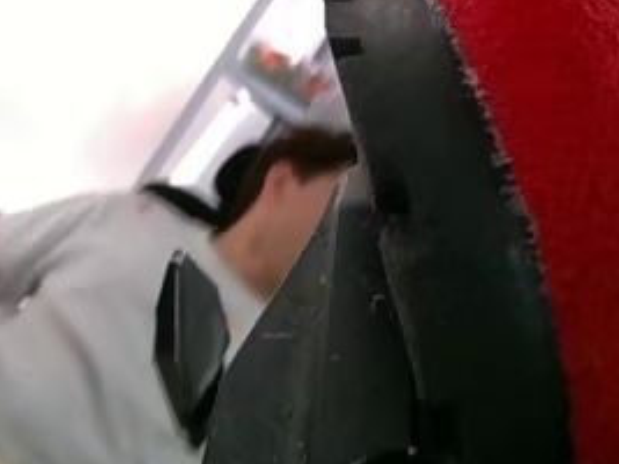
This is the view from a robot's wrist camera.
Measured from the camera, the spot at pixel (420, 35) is 67 mm away.
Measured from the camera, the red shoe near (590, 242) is 58 mm away.
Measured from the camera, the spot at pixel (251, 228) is 1225 mm away.
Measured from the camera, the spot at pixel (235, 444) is 65 mm away.
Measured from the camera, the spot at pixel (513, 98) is 61 mm away.
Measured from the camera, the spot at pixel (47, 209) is 1264 mm away.
